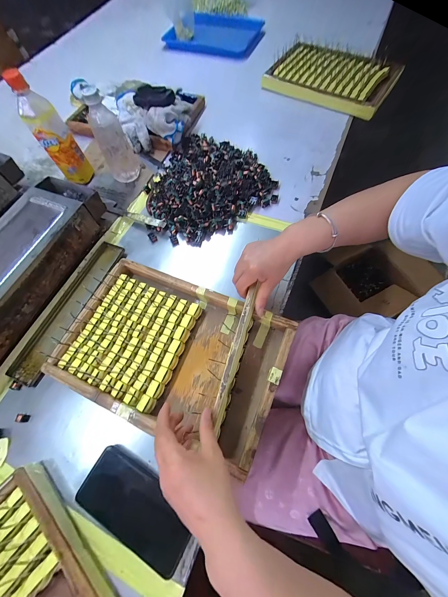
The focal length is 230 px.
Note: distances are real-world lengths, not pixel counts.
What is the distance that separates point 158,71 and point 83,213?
3.223ft

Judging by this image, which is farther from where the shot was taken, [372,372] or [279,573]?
[372,372]

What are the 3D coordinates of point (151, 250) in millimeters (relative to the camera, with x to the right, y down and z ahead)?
(-160, -107, 509)

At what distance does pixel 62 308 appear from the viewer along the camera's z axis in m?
0.456

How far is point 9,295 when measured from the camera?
37.5 cm

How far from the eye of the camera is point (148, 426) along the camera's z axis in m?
0.329

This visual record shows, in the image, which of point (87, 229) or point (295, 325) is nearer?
point (295, 325)

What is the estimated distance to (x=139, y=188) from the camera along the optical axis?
1.910 ft

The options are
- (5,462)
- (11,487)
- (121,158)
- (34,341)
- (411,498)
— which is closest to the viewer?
(411,498)

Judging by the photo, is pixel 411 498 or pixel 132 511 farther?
pixel 132 511

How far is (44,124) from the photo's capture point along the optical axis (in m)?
0.467

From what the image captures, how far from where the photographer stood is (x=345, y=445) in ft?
1.043

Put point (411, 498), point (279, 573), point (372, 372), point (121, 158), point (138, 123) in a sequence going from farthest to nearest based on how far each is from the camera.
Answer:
point (138, 123)
point (121, 158)
point (372, 372)
point (279, 573)
point (411, 498)

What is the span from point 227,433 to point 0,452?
35.3 centimetres

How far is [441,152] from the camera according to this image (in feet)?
4.048

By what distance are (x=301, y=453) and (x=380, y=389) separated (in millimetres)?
212

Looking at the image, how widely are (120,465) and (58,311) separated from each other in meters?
0.306

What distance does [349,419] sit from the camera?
32.2 cm

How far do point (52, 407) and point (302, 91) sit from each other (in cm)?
95.7

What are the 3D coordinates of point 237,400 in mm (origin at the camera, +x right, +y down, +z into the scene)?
(21, 162, 363)

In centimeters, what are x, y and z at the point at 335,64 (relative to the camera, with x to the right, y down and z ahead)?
(33.3, -70.0, 68.6)

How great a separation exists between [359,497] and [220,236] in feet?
1.662

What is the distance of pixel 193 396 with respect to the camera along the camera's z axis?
1.216ft
